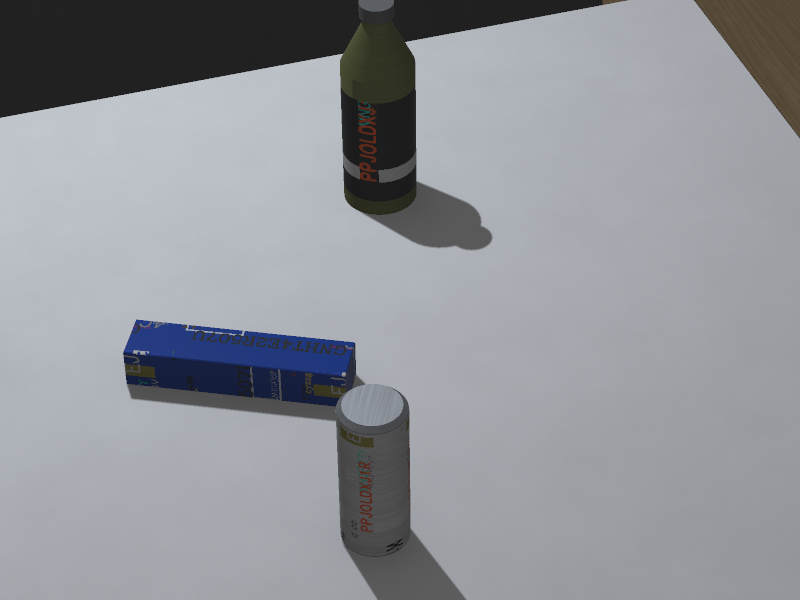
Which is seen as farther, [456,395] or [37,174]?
[37,174]

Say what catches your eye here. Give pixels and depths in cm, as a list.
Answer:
- can (373, 469): 168.3 cm
- bottle (378, 114): 199.6 cm

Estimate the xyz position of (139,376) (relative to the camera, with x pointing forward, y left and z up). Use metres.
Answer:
(1.889, 0.211, -0.062)

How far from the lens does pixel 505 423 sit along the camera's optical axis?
1.86 metres

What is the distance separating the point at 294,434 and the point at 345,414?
18.7cm

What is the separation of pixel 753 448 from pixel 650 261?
242 mm

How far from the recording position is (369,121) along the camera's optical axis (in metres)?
2.00

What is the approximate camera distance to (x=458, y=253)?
2023 millimetres

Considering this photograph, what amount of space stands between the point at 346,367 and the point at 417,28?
79.6cm

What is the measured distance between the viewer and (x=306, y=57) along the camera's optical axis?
2.55 m

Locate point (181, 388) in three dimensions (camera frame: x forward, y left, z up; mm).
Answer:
(1890, 177, -72)

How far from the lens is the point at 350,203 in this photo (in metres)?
2.08

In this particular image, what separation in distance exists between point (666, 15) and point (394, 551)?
2.560 feet

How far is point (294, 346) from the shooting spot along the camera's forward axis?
1.88 m

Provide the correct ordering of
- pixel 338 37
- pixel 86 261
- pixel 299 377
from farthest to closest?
pixel 338 37, pixel 86 261, pixel 299 377

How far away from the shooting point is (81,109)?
219.5 centimetres

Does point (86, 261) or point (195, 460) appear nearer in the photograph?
point (195, 460)

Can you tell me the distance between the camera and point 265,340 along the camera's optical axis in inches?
74.17
